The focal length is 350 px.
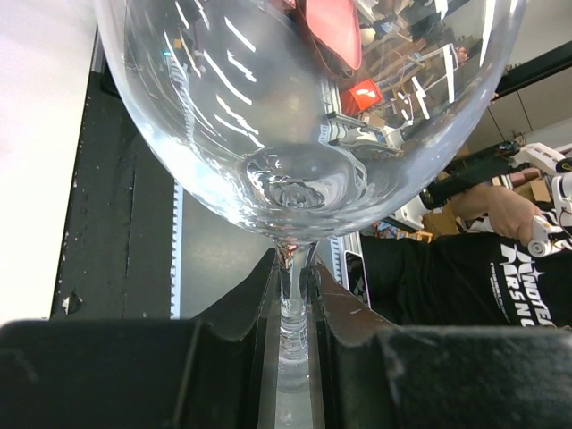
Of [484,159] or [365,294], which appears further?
[484,159]

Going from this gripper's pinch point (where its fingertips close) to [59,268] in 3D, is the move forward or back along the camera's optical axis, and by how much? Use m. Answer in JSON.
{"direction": "forward", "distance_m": 0.175}

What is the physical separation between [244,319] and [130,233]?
1.144 ft

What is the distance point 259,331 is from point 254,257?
0.455 m

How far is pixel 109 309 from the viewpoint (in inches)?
13.54

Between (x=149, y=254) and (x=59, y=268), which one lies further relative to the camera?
(x=149, y=254)

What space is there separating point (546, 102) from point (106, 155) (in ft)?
13.938

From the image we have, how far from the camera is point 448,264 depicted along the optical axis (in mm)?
1033

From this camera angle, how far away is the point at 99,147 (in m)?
0.389

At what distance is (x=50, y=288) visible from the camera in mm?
314

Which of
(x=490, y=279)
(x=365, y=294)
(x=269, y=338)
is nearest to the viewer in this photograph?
(x=269, y=338)

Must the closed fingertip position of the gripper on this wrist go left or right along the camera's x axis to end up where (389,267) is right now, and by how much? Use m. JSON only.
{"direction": "right", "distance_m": 0.254}

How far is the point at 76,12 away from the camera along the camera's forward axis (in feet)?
1.378

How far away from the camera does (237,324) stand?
0.074 m

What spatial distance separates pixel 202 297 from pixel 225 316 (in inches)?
14.73

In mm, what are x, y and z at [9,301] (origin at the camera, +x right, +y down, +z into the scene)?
(-235, 72, 289)

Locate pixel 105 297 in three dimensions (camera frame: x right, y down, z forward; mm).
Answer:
(-184, 82, 345)

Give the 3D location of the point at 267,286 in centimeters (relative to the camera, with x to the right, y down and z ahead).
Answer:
(-0.7, 2.1, 10.2)

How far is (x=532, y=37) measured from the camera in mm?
3604

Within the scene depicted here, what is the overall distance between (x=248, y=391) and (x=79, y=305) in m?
0.333

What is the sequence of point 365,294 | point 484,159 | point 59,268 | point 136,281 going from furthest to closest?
point 484,159 → point 365,294 → point 136,281 → point 59,268

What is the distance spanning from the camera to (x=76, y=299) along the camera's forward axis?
0.325 m

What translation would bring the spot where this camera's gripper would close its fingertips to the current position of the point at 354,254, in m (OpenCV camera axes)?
(0.134, 0.064, 0.591)

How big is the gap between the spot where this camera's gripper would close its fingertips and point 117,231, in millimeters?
294

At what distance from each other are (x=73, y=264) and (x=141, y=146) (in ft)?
0.545

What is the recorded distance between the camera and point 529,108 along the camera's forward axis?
3528mm

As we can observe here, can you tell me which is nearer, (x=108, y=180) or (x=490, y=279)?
(x=108, y=180)
